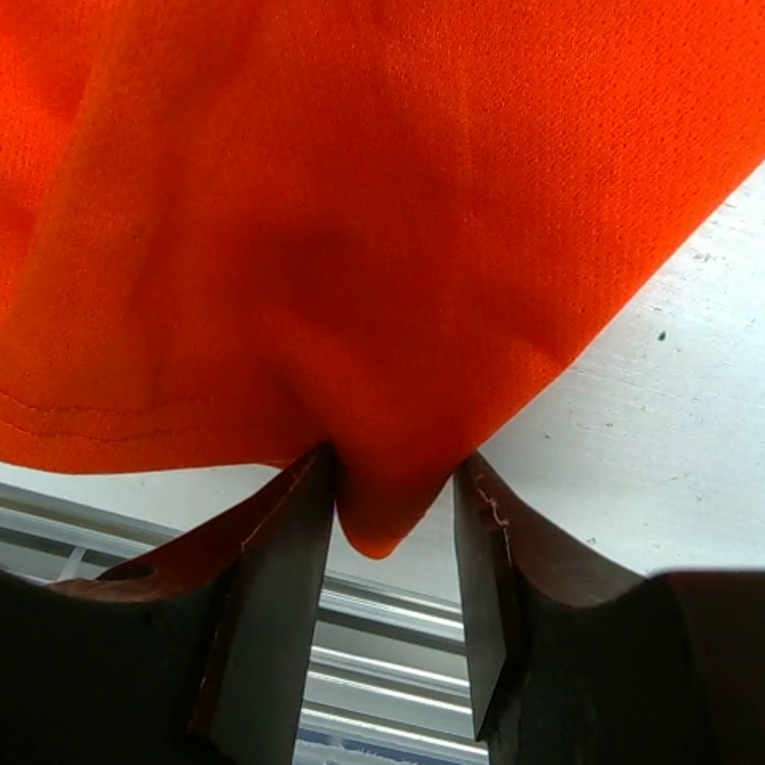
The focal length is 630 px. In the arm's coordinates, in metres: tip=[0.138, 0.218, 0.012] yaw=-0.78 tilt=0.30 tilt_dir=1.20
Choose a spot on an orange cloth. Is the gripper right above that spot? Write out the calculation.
Orange cloth: at (388, 510)
Spot straight below the gripper: (393, 461)
Error right in the picture ≈ 0.000 m
Error up in the picture ≈ -0.010 m
Picture right, in the arm's axes = (cos(yaw), sin(yaw)) = (cos(-0.78), sin(-0.78)) = (0.711, -0.703)
Picture up, in the arm's axes = (-sin(yaw), cos(yaw)) = (0.703, 0.711)
Move = error right * picture right + error up * picture up = 0.000 * (0.711, -0.703) + (-0.010) * (0.703, 0.711) = (-0.007, -0.007) m
Target = tip + move = (0.138, 0.218) + (-0.007, -0.007) = (0.131, 0.211) m
Distance to move = sqrt((-0.007)^2 + (-0.007)^2) = 0.010 m
Lined up (within 0.02 m)? 0.010 < 0.02, so yes
